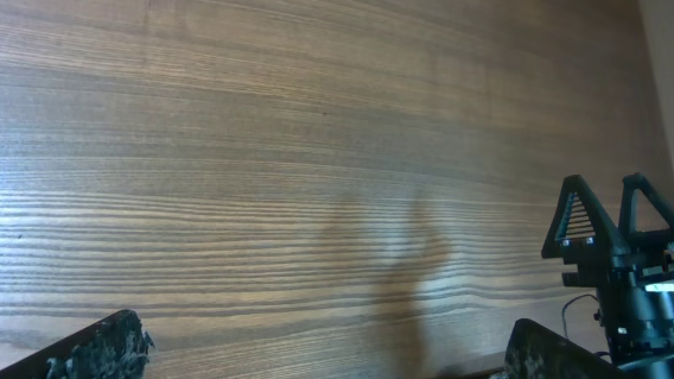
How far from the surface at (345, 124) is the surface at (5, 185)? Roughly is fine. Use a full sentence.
The surface at (345, 124) lies at a distance from the surface at (5, 185) of about 35 cm.
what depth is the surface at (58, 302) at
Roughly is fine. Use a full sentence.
The distance from the camera to the surface at (58, 302) comes out to 33 cm.
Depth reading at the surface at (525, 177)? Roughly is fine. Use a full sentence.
The range from the camera to the surface at (525, 177) is 59 cm.
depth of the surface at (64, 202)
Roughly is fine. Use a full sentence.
The depth of the surface at (64, 202) is 34 cm.
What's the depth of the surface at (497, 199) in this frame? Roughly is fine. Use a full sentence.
The distance from the camera to the surface at (497, 199) is 56 cm.
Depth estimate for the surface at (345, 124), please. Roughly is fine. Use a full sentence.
The surface at (345, 124) lies at roughly 48 cm from the camera.
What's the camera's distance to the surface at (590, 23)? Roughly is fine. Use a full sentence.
From where the picture was taken, the surface at (590, 23) is about 75 cm away.
